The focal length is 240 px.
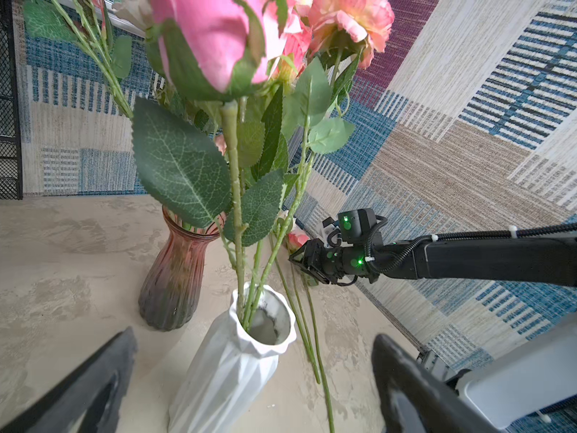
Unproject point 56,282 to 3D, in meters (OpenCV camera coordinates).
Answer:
(-0.395, 0.106, 0.361)

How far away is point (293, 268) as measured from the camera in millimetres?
718

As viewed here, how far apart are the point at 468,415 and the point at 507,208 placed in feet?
2.362

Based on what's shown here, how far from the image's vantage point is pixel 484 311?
67.9cm

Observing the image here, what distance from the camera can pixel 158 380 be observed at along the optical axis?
1.137ft

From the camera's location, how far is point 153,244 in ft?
1.715

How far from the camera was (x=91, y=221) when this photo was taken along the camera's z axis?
48.1 centimetres

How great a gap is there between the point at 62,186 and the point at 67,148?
9.4 cm

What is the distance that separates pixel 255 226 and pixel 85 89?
1.800ft

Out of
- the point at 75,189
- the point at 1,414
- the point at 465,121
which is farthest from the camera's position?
the point at 465,121

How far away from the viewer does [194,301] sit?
412mm

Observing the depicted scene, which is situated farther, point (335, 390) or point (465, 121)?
point (465, 121)

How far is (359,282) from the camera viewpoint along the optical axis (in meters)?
0.872

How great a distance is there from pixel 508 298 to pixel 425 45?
2.032 ft

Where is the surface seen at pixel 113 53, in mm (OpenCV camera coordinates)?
(-170, -148, 208)

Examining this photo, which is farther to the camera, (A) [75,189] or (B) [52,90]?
(A) [75,189]

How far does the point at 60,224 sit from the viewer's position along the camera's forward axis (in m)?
0.436
